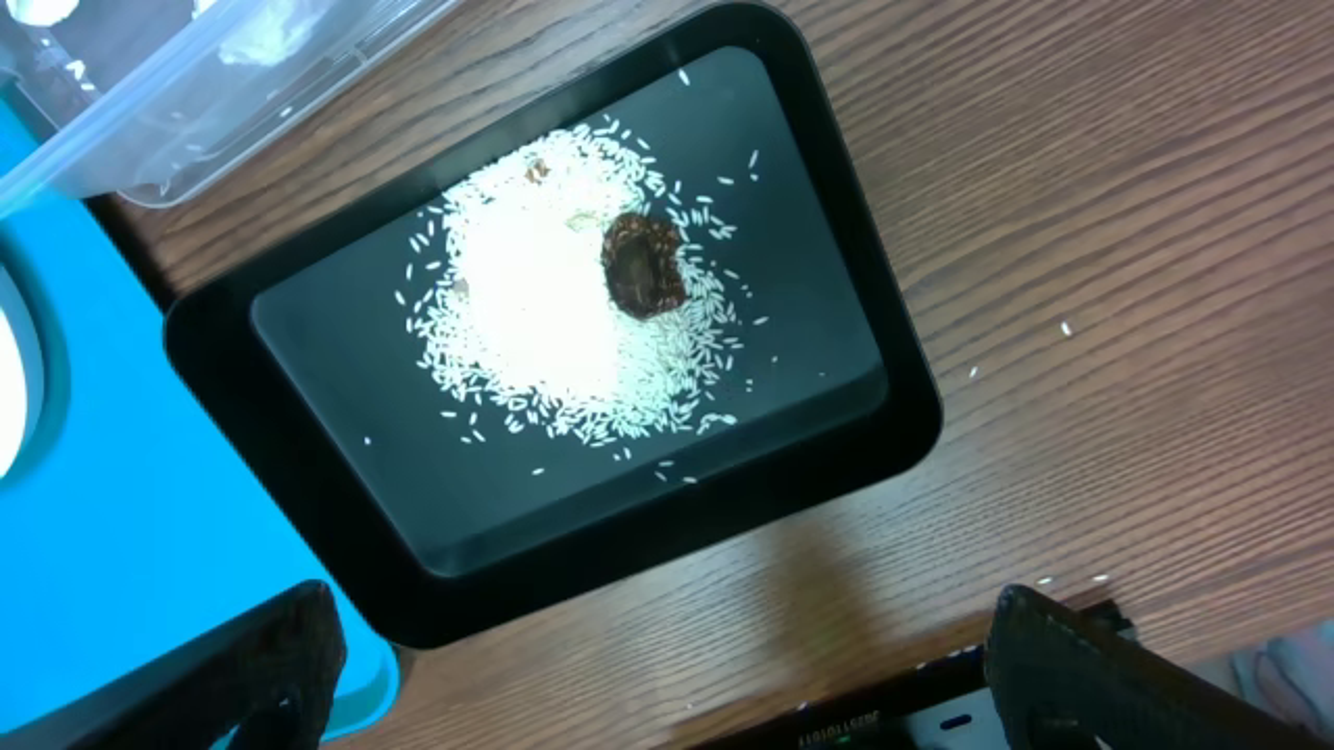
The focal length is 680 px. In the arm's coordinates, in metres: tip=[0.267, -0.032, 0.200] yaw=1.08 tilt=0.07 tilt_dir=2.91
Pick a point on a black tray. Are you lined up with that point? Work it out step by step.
Black tray: pixel (455, 544)
Where the gripper would land: (672, 283)
Gap right in the picture ≈ -0.108 m
Gap up in the picture ≈ -0.137 m
Picture right, in the arm's axes = (cos(yaw), sin(yaw)) = (cos(1.08), sin(1.08)) = (0.471, 0.882)
Picture up, in the arm's axes = (-sin(yaw), cos(yaw)) = (-0.882, 0.471)
Move = gap right × picture right + gap up × picture up = -0.108 × (0.471, 0.882) + (-0.137) × (-0.882, 0.471) = (0.070, -0.160) m
New position = tip + move = (0.267, -0.032) + (0.070, -0.160) = (0.337, -0.192) m
Length of the move = √(0.070² + (-0.160)²) = 0.175 m
Lined up (within 0.02 m)? 0.175 ≥ 0.02, so no
